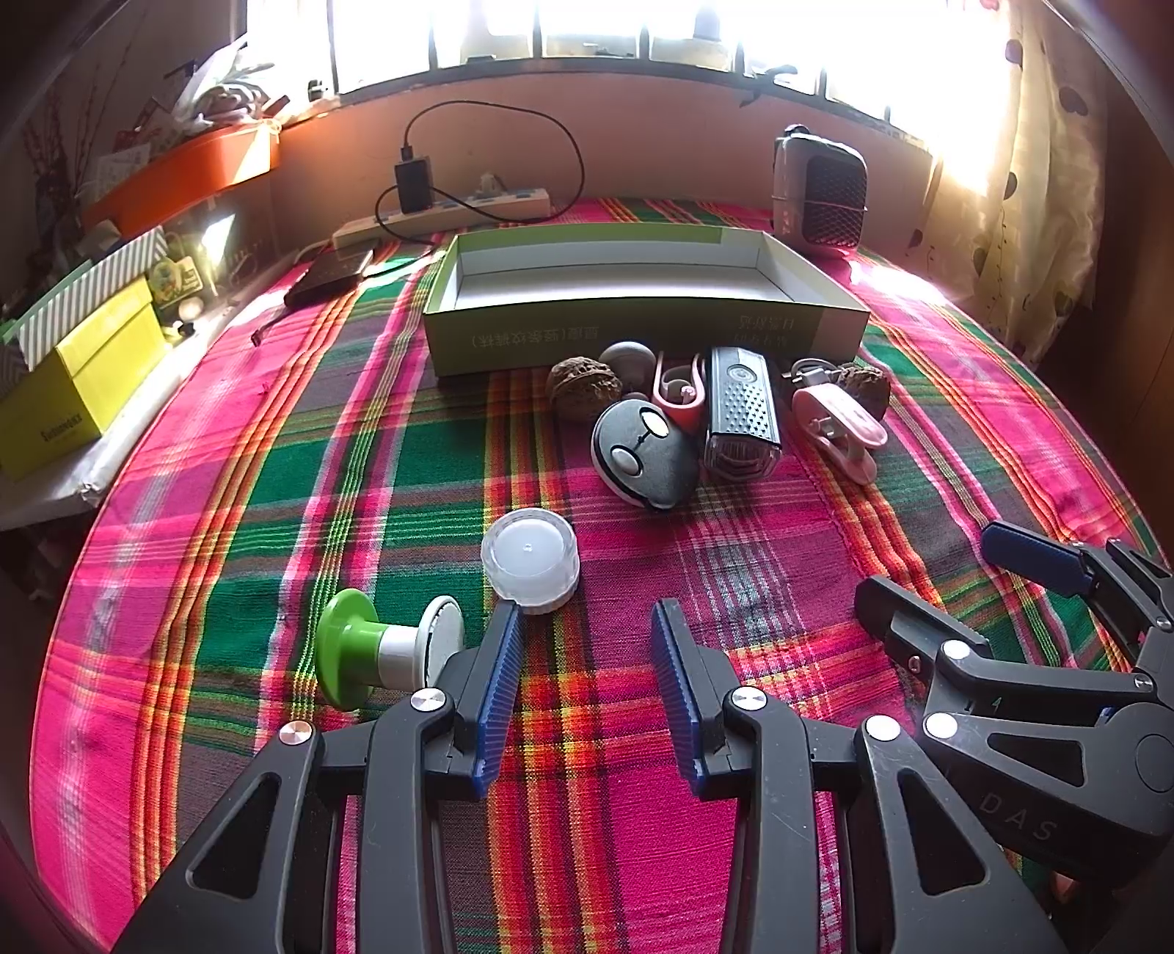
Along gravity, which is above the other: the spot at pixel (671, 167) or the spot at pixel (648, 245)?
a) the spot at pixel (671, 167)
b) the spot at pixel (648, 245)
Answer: a)
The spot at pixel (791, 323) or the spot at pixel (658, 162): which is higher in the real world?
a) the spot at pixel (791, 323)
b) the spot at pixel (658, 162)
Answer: b)
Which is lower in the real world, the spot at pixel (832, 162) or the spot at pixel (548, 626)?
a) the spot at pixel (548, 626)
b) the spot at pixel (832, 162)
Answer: a)
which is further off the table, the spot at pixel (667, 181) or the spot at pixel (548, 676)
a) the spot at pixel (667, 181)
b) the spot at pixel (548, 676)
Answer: a)
